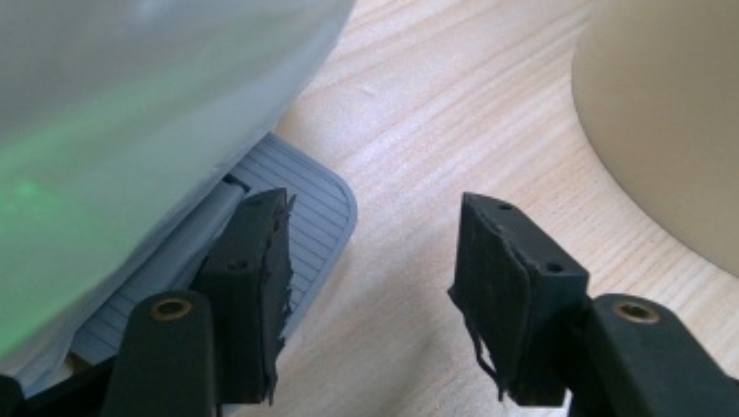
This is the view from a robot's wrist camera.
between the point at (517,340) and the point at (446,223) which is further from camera the point at (446,223)
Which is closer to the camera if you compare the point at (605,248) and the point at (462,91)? the point at (605,248)
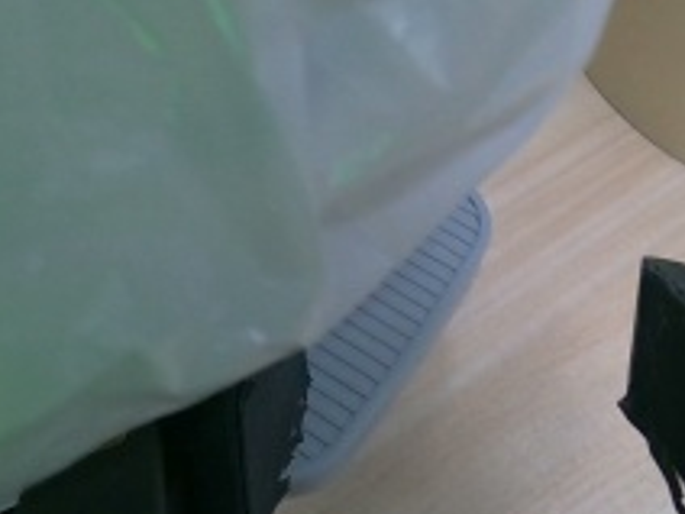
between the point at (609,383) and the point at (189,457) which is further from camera the point at (609,383)
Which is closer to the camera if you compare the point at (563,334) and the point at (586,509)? the point at (586,509)
